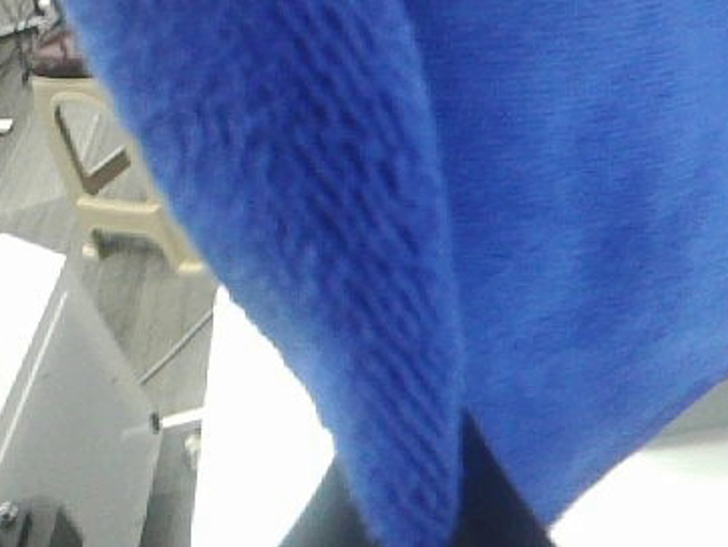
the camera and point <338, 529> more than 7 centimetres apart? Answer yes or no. yes
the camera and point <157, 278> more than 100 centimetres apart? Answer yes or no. yes
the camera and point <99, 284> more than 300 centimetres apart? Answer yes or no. no
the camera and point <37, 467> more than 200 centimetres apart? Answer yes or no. no
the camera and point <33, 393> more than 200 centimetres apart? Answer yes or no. no
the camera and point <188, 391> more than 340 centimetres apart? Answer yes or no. no
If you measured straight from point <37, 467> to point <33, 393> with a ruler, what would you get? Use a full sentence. The segment joining point <37, 467> and point <33, 393> has a length of 8 centimetres.
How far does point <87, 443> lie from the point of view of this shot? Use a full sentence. Measured from the camera, point <87, 443> is 121 centimetres away.
